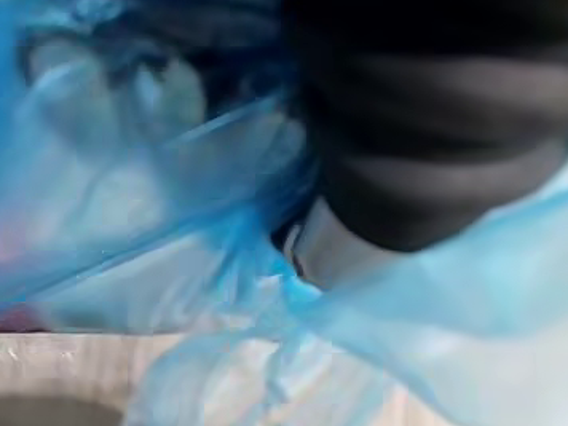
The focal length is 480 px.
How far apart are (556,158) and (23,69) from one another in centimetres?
11.6

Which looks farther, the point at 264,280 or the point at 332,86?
the point at 264,280

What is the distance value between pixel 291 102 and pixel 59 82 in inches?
2.34

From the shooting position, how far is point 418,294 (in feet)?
0.38

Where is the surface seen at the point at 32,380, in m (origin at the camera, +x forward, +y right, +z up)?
(0.527, -0.292, -0.194)

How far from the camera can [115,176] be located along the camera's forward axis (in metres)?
0.11

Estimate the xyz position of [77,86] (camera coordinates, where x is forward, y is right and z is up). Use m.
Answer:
(0.114, -0.050, 0.030)

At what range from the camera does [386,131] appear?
2.45 inches

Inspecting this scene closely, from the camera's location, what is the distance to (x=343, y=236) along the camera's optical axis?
8.3cm

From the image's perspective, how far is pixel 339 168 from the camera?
0.226 feet

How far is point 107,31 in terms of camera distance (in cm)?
10.8

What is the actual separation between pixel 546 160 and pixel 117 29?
0.09 meters

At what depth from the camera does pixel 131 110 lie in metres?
0.11

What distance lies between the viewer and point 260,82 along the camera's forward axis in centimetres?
10.1

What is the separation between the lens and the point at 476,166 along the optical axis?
0.06 m

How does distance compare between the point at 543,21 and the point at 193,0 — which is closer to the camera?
the point at 543,21

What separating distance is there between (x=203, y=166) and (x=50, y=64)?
4.8 cm

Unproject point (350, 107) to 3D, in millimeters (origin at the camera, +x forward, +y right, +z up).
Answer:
(63, 8, 13)

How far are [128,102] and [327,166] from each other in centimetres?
6.1

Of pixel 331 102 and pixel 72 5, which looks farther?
pixel 72 5

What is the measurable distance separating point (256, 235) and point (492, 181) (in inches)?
2.21
